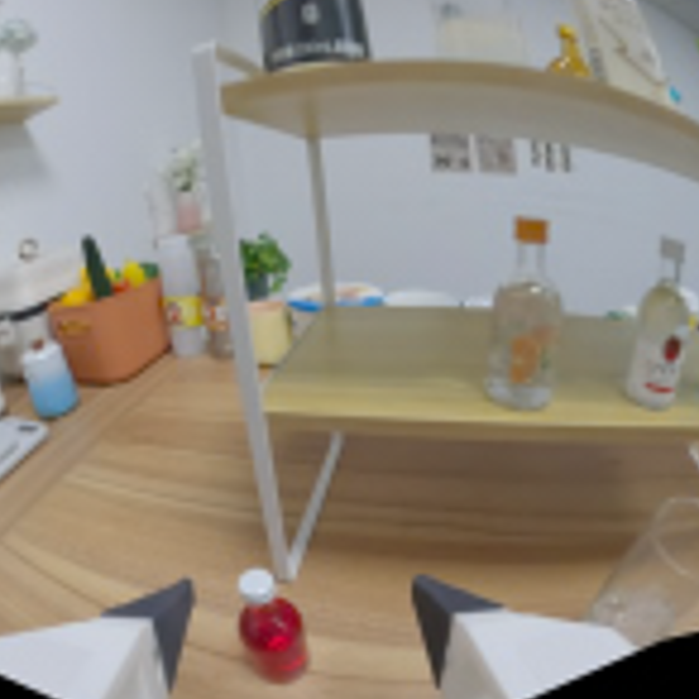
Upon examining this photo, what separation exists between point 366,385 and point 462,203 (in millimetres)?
1823

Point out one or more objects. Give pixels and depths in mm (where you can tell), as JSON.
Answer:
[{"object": "white shelf post", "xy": [251, 404], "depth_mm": 219}, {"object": "wooden table", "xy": [117, 529], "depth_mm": 327}, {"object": "orange basket", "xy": [112, 327], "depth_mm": 587}, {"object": "small red bottle", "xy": [270, 634], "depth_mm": 182}, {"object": "red label", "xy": [663, 347]}, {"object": "clear plastic cup", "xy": [663, 567]}]

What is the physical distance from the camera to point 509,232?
184.7 centimetres

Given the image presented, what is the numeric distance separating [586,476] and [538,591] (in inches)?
6.52

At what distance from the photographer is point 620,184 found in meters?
1.632

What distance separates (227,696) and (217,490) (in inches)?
8.79

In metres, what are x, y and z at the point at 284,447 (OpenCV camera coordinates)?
(-0.071, 0.110, 0.458)

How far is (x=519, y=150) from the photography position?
1.691 meters

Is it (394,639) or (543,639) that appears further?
(394,639)

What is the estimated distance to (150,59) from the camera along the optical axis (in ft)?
3.633

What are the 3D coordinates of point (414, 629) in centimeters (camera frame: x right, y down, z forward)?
(5.2, 19.1, 24.1)

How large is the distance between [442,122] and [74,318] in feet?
1.981

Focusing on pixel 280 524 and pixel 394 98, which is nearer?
pixel 394 98

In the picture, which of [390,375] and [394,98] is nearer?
[394,98]

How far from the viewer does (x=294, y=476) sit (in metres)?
0.409

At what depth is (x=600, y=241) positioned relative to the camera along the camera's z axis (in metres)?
1.765

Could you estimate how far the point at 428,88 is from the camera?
0.158 meters

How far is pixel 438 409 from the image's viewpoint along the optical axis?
0.215 meters
